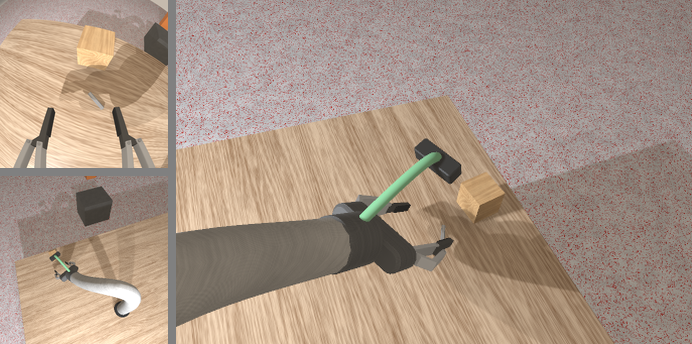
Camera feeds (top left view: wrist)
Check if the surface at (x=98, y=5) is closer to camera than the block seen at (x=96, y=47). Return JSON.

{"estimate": false}

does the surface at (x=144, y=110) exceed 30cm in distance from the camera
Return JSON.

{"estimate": false}

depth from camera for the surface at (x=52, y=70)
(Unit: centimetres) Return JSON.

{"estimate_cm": 16.7}

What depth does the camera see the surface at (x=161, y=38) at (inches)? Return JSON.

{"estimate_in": 27.1}

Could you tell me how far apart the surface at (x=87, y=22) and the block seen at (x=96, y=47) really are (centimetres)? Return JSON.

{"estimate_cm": 132.4}

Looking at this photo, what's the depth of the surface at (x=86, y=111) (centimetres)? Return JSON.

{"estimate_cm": 15.0}

